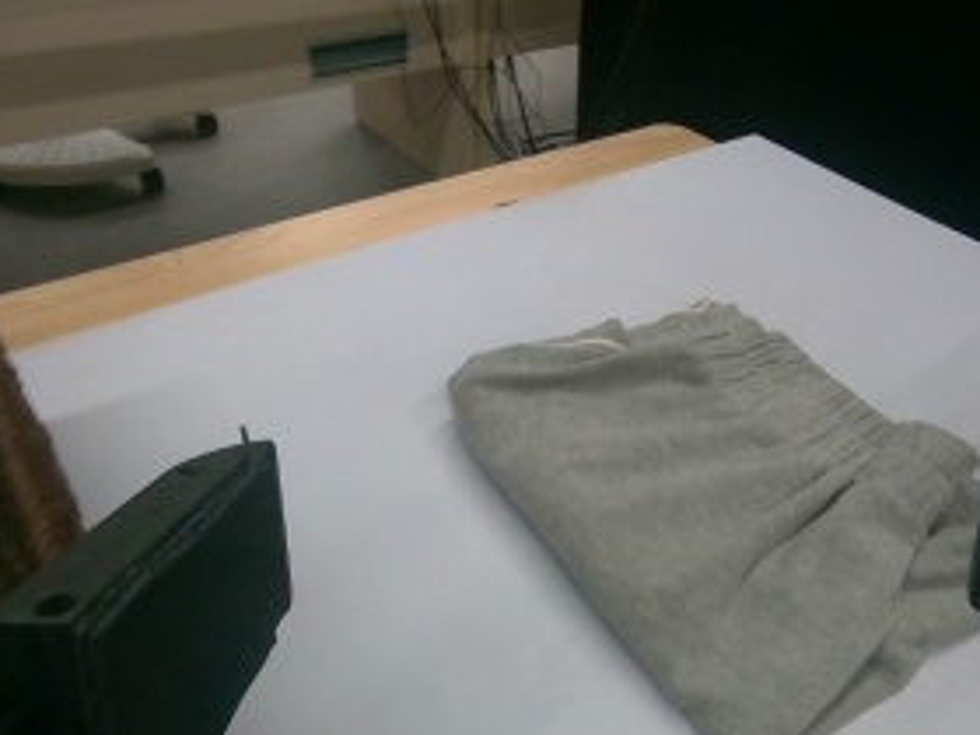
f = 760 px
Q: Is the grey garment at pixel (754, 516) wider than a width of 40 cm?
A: No.
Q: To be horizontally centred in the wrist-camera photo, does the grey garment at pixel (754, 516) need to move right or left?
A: Left.
